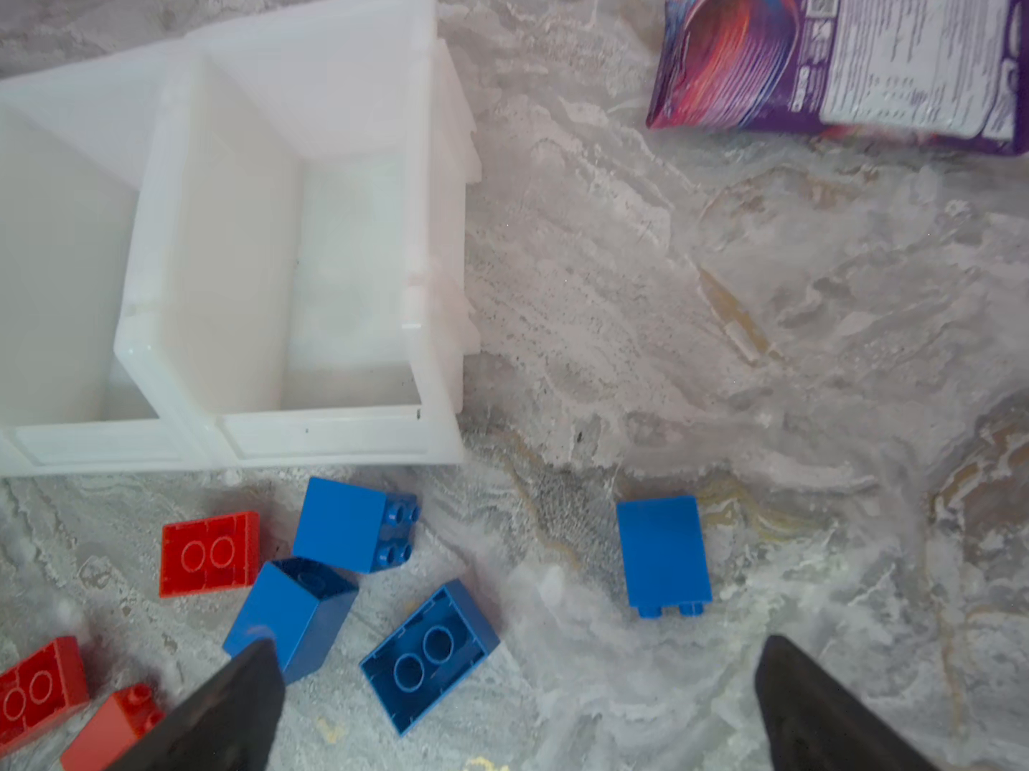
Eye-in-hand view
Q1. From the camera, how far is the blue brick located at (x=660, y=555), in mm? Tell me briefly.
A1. The blue brick located at (x=660, y=555) is at a depth of 191 millimetres.

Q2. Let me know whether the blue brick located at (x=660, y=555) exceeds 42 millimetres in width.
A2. no

